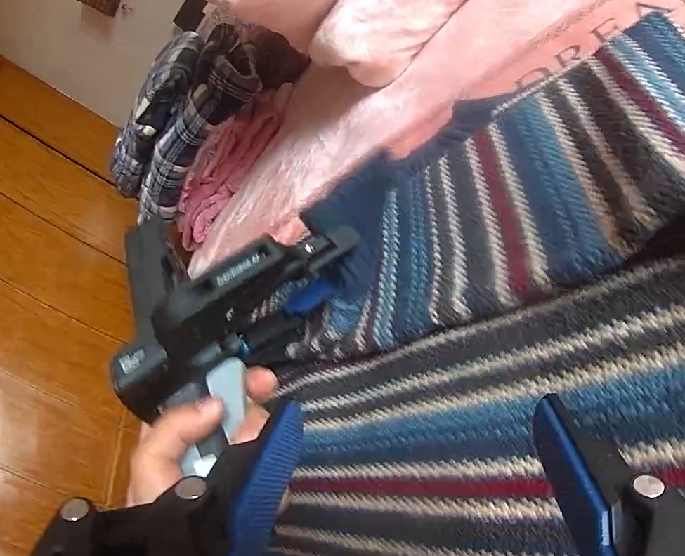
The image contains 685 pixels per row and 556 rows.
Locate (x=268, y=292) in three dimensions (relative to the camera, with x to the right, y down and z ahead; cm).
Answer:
(-4.5, 0.8, 25.9)

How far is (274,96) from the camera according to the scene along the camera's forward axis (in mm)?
1033

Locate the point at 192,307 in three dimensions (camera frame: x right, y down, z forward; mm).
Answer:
(-78, 15, 215)

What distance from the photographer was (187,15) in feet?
5.336

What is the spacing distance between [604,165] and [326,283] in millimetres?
206

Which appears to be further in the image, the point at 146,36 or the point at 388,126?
the point at 146,36

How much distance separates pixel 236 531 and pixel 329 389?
252 millimetres

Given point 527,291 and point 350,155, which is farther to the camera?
point 350,155

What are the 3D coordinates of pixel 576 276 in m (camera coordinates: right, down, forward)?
(0.108, -0.001, 0.180)

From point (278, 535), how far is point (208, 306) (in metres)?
0.194

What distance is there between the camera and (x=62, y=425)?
1551 mm

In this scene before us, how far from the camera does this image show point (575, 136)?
0.216 metres

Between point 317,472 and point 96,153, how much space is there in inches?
96.83

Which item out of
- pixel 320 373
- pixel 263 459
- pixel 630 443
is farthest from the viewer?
pixel 320 373

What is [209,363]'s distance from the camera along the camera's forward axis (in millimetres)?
224

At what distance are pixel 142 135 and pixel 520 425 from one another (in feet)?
3.364

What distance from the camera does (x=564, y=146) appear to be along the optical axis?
222 mm

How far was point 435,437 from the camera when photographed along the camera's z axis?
22.0 centimetres

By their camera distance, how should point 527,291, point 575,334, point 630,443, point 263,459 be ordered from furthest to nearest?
point 527,291 > point 575,334 > point 630,443 > point 263,459

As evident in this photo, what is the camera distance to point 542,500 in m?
0.152

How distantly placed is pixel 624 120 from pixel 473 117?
157 mm

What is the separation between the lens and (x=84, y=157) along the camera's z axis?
6.745 ft

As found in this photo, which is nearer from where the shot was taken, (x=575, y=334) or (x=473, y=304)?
(x=575, y=334)
